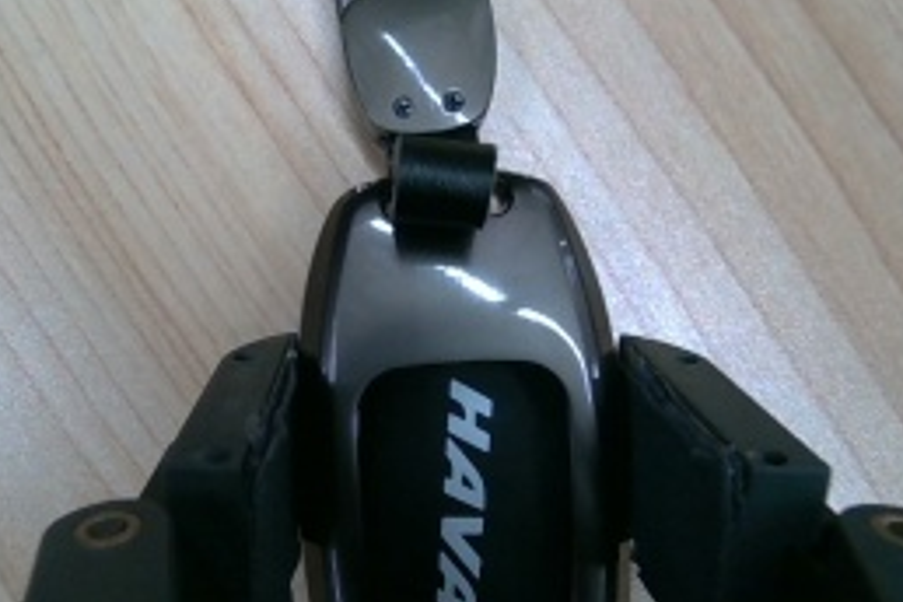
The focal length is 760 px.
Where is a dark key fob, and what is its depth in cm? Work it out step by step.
Pixel: (460, 509)
Edges: (307, 486), (604, 469)
Size in pixels = √((604 - 307)² + (486 - 469)²) = 297 px
Actual size ≈ 3.2 cm
Distance = focal length · actual size / size in pixels = 760 · 3.2 / 297 = 8.2 cm
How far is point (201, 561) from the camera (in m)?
0.069
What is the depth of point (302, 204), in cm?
11.1
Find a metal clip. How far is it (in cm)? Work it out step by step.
Pixel: (414, 26)
Edges: (345, 40), (490, 16)
Size in pixels = √((490 - 345)² + (40 - 16)²) = 147 px
Actual size ≈ 1.7 cm
Distance = focal length · actual size / size in pixels = 760 · 1.7 / 147 = 8.8 cm
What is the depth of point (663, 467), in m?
0.077
